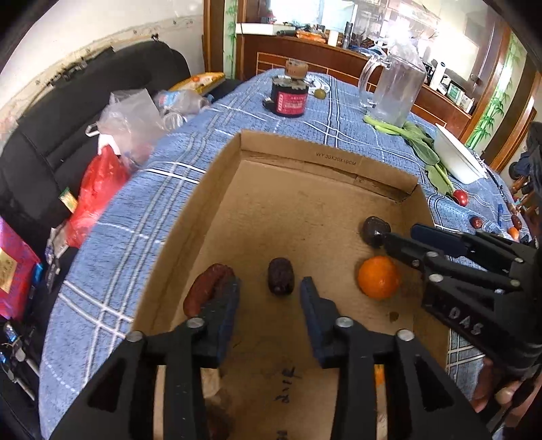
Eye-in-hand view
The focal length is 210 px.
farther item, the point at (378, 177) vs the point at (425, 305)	the point at (378, 177)
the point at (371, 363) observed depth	5 cm
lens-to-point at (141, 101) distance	46 cm
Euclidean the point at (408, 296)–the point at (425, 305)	9 cm
